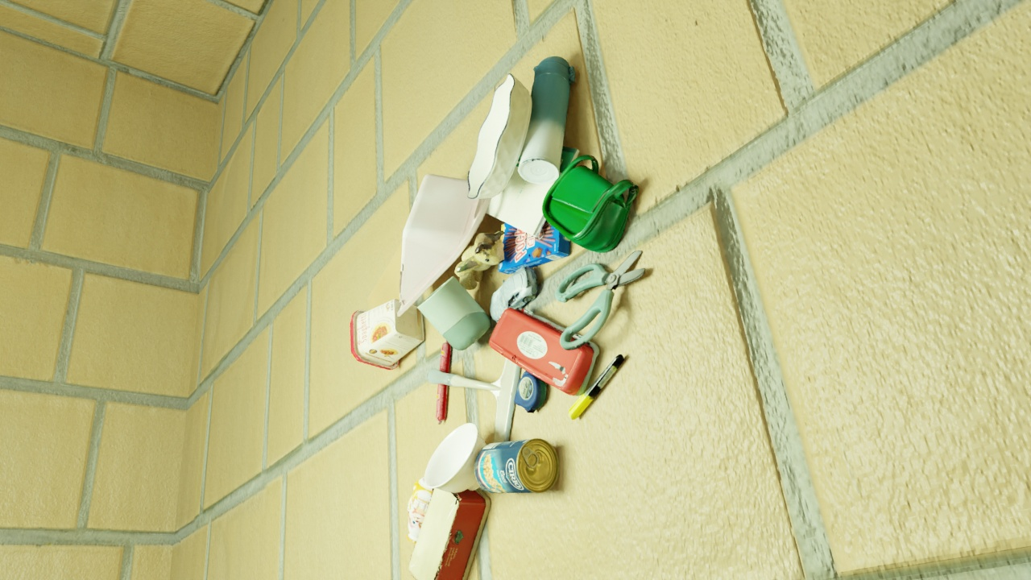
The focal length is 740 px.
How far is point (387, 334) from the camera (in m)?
1.407
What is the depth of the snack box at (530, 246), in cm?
119.4
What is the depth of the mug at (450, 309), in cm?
126.4
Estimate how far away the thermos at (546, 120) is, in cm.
117.2
